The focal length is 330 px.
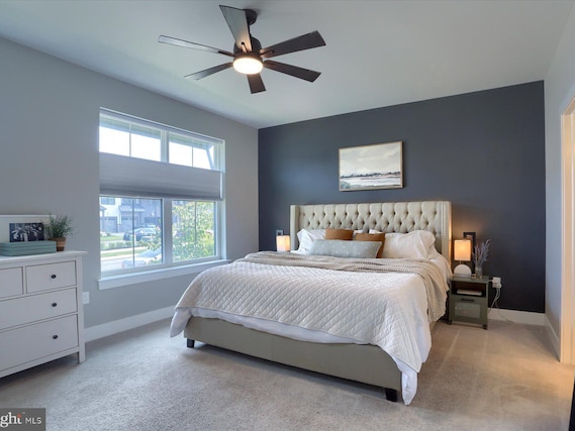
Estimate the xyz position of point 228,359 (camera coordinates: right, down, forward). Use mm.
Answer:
(-494, 1226, 2780)

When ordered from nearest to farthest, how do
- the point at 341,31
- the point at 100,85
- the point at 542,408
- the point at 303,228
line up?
the point at 542,408, the point at 341,31, the point at 100,85, the point at 303,228

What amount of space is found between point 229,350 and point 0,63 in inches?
122

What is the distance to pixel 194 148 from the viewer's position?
457cm

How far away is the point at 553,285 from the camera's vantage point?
3.05m

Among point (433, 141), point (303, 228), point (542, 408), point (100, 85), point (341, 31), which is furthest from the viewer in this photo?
point (303, 228)

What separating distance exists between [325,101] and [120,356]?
11.7 ft

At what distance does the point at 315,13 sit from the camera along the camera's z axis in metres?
2.35

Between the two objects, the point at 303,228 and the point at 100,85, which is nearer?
the point at 100,85

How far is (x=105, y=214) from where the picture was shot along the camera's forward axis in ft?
11.8

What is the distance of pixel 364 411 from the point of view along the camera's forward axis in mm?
2013

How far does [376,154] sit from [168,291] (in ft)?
10.7

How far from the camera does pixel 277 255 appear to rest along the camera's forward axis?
3543 millimetres

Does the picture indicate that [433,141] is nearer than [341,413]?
No

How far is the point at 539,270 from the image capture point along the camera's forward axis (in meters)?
3.50

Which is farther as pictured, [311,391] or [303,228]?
[303,228]

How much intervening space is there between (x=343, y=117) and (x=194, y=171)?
224 centimetres

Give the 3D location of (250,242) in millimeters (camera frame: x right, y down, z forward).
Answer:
(-603, 445, 5331)

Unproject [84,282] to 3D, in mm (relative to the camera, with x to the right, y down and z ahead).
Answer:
(-2007, 661, 3299)

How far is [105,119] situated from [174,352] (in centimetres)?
255

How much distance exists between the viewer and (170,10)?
2.35 m

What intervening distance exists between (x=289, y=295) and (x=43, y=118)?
8.97ft

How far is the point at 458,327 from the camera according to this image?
3478mm
